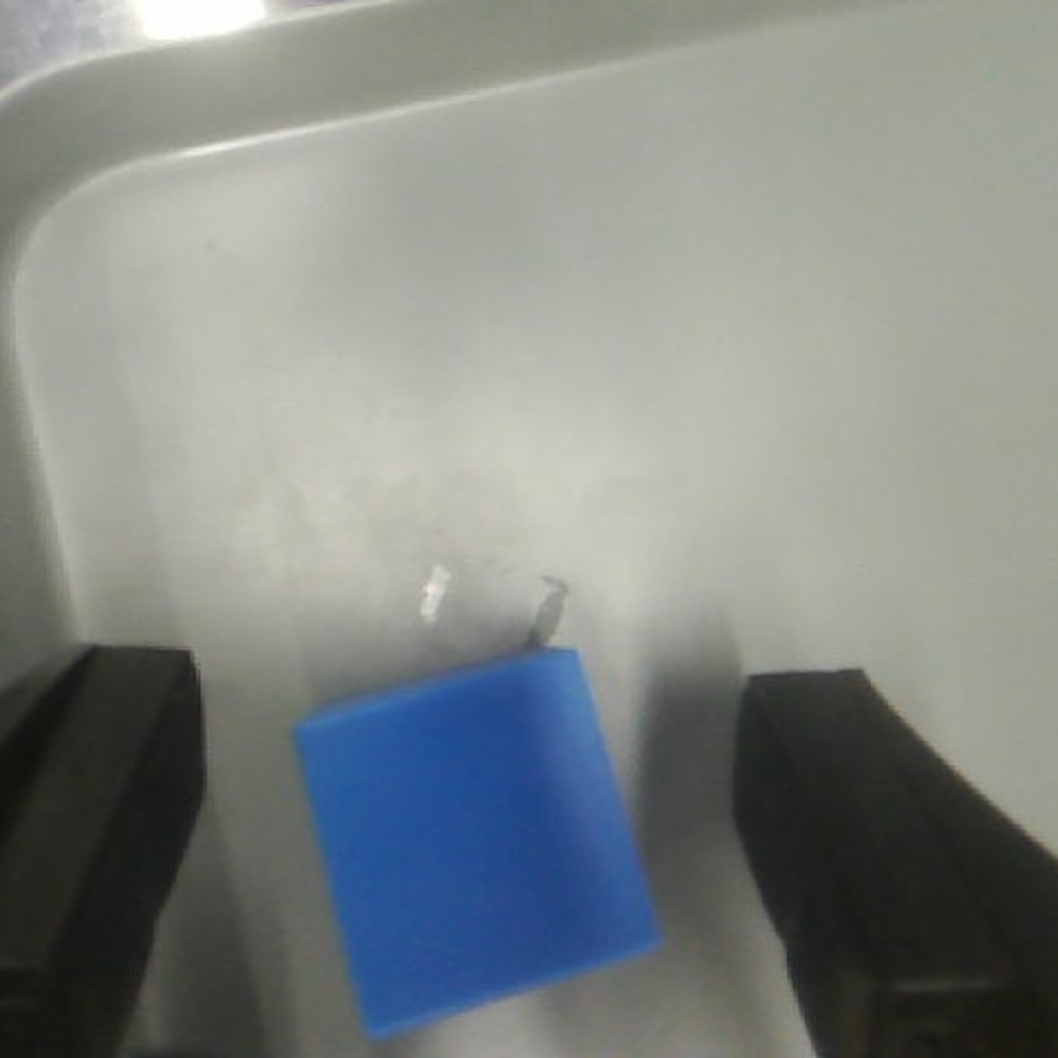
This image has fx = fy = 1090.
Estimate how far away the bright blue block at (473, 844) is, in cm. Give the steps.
Actual span ≈ 3.4 cm
Opposite edges: (425, 683), (517, 991)
Apparent span = √((517 - 425)² + (991 - 683)²) = 321 px
Depth = focal length × actual span / apparent span = 1090 × 3.4 / 321 = 11.5 cm
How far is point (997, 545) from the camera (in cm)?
17.4
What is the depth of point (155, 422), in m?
0.158
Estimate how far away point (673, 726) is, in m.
0.160
